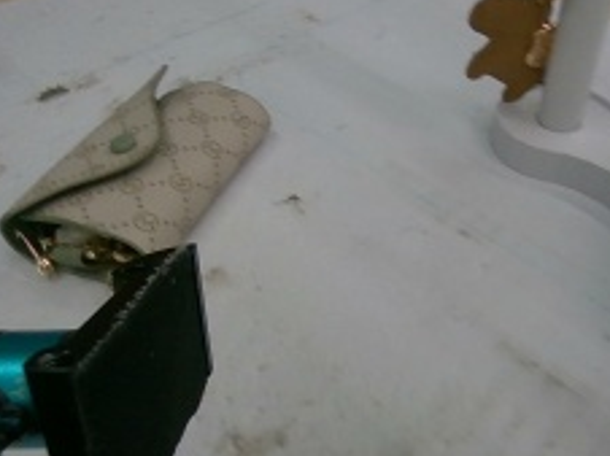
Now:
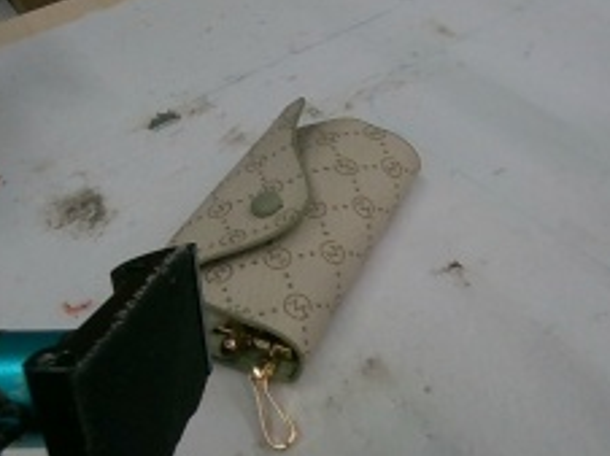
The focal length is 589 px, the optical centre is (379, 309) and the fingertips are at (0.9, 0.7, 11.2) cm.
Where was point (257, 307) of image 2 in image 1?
[110, 222]
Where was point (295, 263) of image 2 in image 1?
[146, 189]
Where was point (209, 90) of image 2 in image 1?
[96, 68]
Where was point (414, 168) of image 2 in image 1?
[263, 122]
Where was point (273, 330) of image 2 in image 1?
[124, 239]
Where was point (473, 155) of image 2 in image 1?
[321, 114]
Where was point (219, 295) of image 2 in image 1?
[79, 213]
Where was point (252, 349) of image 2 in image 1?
[112, 262]
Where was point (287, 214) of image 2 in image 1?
[139, 150]
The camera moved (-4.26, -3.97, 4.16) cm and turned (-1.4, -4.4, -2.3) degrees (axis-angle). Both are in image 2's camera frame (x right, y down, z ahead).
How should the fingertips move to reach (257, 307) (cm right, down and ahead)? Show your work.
In image 1: (110, 222)
Lens distortion: small
Without the rotation = (110, 222) rotated by (1.4, 4.4, 2.3) degrees = (166, 201)
Disparity in y = 201 - 307 = -106 px
Pixels from centre = 201 - 309 = -108 px
Depth = (focal length * move down - pixels from centre * move ahead) / disparity = (589 * (-3.97) - (-108) * 4.16) / (-106) = (-2338.33 - (-449.28)) / (-106) = -1889.05 / (-106) = 17.8 cm
Right of the camera = (x - centre x) * depth / focal length = (257 - 379) * 17.8 / 589 = -3.7 cm
Down from the camera = (y - centre y) * depth / focal length = (307 - 309) * 17.8 / 589 = -0.1 cm
Offset = (right, down, depth) - fingertips = (-3.7, -0.1, 17.8) - (0.9, 0.7, 11.2) = (-4.6, -0.8, 6.6) cm
Between the fingers? no
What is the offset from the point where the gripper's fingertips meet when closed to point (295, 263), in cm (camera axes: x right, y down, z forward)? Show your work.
In image 1: (146, 189)
Lens distortion: small
Without the rotation = (146, 189) rotated by (1.4, 4.4, 2.3) degrees = (201, 169)
Disparity in x = 201 - 295 = -94 px
Pixels from centre = 201 - 379 = -178 px
Depth = (focal length * move right - pixels from centre * move ahead) / disparity = (589 * (-4.26) - (-178) * 4.16) / (-94) = (-2509.14 - (-740.48)) / (-94) = -1768.66 / (-94) = 18.8 cm
Right of the camera = (x - centre x) * depth / focal length = (295 - 379) * 18.8 / 589 = -2.7 cm
Down from the camera = (y - centre y) * depth / focal length = (263 - 309) * 18.8 / 589 = -1.5 cm
Offset = (right, down, depth) - fingertips = (-2.7, -1.5, 18.8) - (0.9, 0.7, 11.2) = (-3.6, -2.2, 7.6) cm
Between the fingers? no
